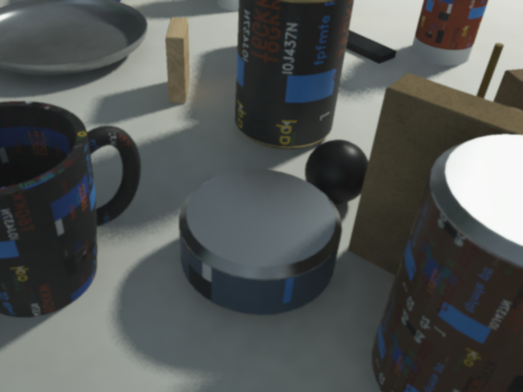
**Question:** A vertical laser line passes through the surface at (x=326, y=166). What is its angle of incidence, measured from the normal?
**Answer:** 51 deg

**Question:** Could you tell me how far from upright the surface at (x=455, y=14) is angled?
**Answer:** 0 deg

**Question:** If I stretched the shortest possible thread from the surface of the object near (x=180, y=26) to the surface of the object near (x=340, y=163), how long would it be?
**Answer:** 5.3 in

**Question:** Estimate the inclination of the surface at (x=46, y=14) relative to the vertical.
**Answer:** 59 deg

